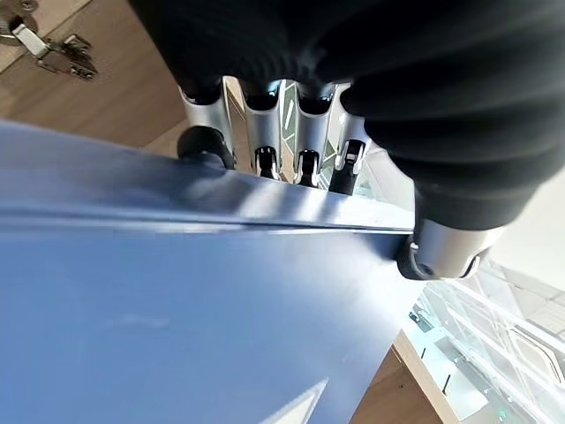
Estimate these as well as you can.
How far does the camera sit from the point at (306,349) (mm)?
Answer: About 110 mm.
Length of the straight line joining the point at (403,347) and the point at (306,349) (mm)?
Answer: It's about 245 mm.
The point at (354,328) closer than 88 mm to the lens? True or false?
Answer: False
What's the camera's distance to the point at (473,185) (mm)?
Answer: 65 mm from the camera.
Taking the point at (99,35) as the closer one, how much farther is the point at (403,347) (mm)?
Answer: 54 mm.
